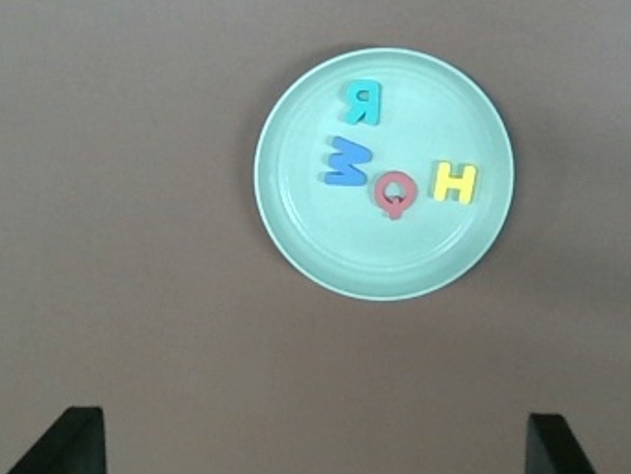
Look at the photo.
Input: Estimate the real-world distance between the spot at (x=432, y=93) and the spot at (x=547, y=412).
Output: 11.9 inches
Input: How far is the spot at (x=10, y=452) located from the spot at (x=336, y=35)?
Output: 18.5 inches
Input: From this vantage point, how far off is the spot at (x=10, y=452)?
Output: 26.5 inches
Input: For this image, is the spot at (x=425, y=347) less than 10 inches away from the camera? (yes/no)
Output: No
Input: From where this photo was taken, how far away is the spot at (x=336, y=35)?
Output: 21.4 inches
